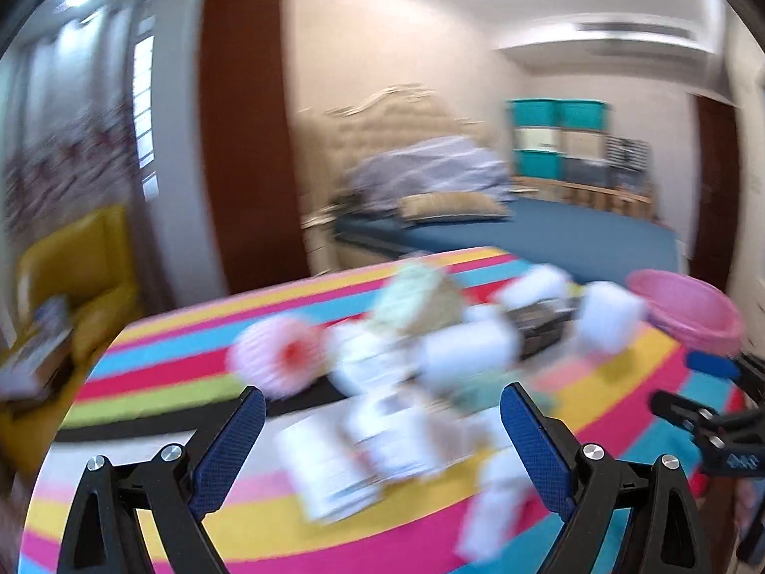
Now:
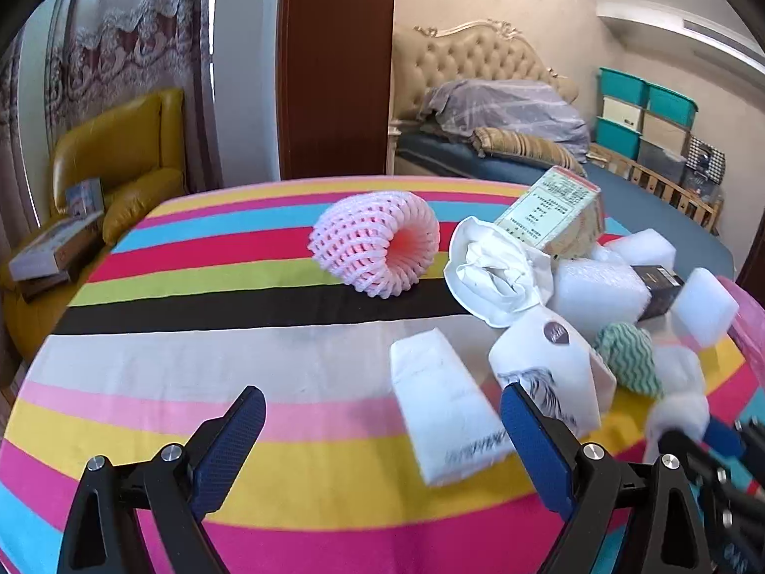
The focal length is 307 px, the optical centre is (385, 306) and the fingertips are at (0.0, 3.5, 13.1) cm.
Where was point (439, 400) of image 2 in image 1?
[313, 464]
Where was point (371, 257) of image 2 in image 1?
[273, 368]
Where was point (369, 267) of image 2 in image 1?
[273, 375]
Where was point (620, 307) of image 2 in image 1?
[486, 358]
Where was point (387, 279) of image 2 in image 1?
[290, 381]
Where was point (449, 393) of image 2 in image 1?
[319, 458]
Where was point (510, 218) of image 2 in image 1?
[376, 311]
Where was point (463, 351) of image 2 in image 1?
[339, 427]
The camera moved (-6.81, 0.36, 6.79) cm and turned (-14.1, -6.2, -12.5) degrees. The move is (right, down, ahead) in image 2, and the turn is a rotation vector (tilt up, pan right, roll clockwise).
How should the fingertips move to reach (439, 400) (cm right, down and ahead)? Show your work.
In image 1: (313, 464)
Lens distortion: too large to triangulate
Estimated depth: about 13.9 cm
Right of the camera: about 2.5 cm
Down from the camera: about 4.5 cm
From the fingertips = (right, down, depth) - fingertips = (2.5, 4.5, 13.9) - (0.0, 3.5, 13.1) = (2.5, 1.0, 0.8) cm
If I closed now, would that point be between the fingertips? maybe
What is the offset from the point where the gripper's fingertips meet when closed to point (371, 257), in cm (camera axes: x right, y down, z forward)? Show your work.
In image 1: (273, 368)
Lens distortion: too large to triangulate
Estimated depth: about 19.6 cm
Right of the camera = (x - centre x) * depth / focal length = (371 - 385) * 19.6 / 307 = -0.9 cm
Down from the camera = (y - centre y) * depth / focal length = (257 - 306) * 19.6 / 307 = -3.1 cm
From the fingertips = (right, down, depth) - fingertips = (-0.9, -3.1, 19.6) - (0.0, 3.5, 13.1) = (-0.9, -6.6, 6.5) cm
If I closed now, would that point be between the fingertips? no
